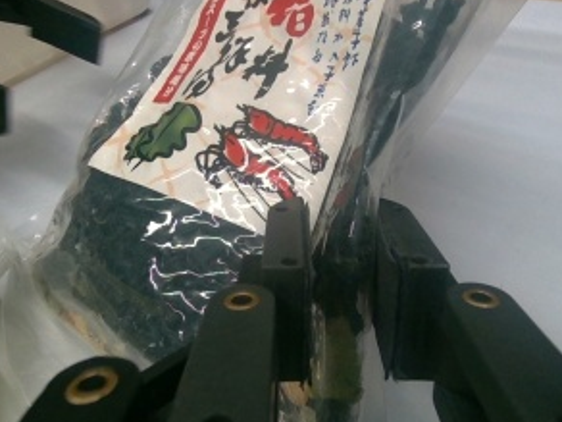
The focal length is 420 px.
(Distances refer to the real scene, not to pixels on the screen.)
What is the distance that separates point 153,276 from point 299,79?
72 mm

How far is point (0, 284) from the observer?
17.9 centimetres

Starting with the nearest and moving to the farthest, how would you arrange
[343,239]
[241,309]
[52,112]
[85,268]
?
[241,309]
[343,239]
[85,268]
[52,112]

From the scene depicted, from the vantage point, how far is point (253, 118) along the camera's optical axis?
12.7 centimetres

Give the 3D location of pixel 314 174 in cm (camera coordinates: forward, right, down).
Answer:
(10.0, 0.8, -0.9)

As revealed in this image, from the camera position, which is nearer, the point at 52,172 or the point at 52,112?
the point at 52,172

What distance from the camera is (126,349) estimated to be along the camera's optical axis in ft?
0.377

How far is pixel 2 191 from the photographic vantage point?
0.232m

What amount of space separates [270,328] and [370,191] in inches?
1.69

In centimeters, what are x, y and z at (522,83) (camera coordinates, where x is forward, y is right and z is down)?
(20.7, 12.4, -6.5)

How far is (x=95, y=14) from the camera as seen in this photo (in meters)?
0.353

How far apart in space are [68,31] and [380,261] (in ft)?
0.764

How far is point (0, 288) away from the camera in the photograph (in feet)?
0.584

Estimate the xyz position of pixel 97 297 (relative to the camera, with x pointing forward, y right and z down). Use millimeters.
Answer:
(130, -56, 26)

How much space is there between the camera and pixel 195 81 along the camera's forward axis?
153 millimetres

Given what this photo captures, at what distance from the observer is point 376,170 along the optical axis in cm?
9.3

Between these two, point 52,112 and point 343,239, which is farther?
point 52,112

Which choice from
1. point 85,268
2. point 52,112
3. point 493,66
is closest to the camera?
point 85,268

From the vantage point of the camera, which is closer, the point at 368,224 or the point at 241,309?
the point at 241,309

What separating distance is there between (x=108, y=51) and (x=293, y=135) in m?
0.289

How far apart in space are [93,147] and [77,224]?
34 millimetres

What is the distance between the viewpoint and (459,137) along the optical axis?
189mm

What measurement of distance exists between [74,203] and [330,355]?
11.9 cm
